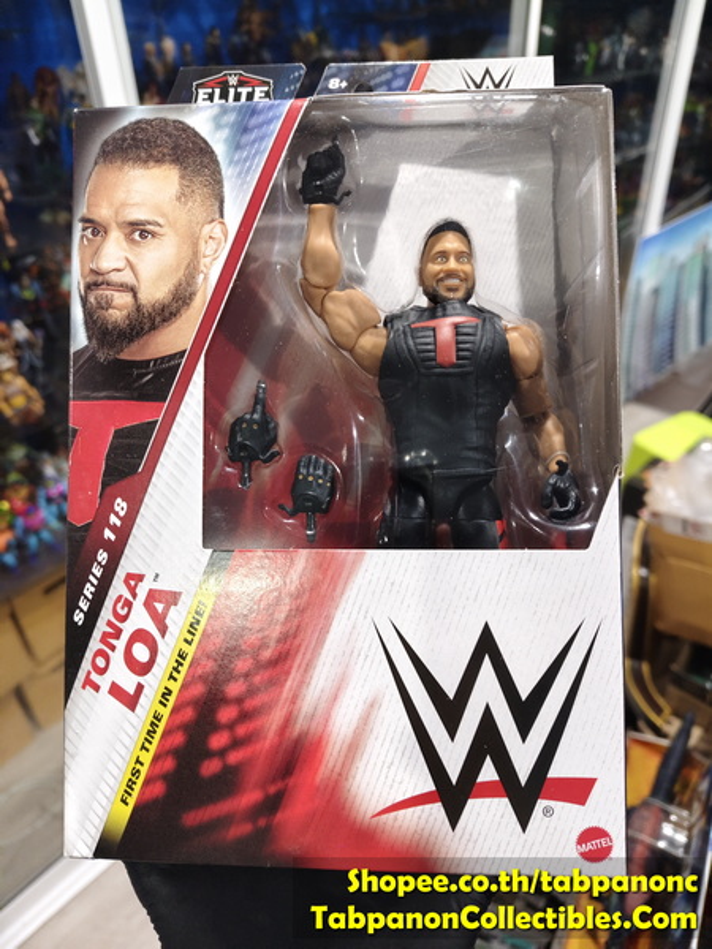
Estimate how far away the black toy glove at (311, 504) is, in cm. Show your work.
Edge pixels: (336, 468), (306, 538)
Physical size ≈ 2.4 cm
Size in pixels = sqrt((336 - 306)^2 + (538 - 468)^2) = 76 px
Focal length ≈ 630 px
Depth = focal length * physical size / size in pixels = 630 * 2.4 / 76 = 19.9 cm
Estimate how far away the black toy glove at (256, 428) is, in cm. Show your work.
Edge pixels: (260, 381), (246, 488)
Physical size ≈ 3.4 cm
Size in pixels = sqrt((260 - 246)^2 + (488 - 381)^2) = 108 px
Depth = focal length * physical size / size in pixels = 630 * 3.4 / 108 = 19.8 cm
